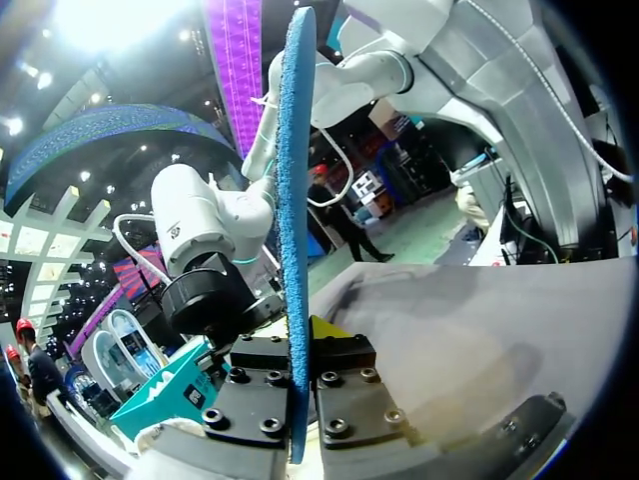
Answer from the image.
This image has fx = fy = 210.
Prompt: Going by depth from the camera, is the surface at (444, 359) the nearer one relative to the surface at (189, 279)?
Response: No.

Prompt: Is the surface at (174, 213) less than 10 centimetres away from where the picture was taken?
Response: No.

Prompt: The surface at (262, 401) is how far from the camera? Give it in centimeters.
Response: Approx. 5.3 centimetres.

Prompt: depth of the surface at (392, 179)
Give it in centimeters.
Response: Approx. 502.2 centimetres.

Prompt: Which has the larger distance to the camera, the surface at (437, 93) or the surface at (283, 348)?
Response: The surface at (437, 93).

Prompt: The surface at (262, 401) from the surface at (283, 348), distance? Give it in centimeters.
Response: Approx. 2.8 centimetres.

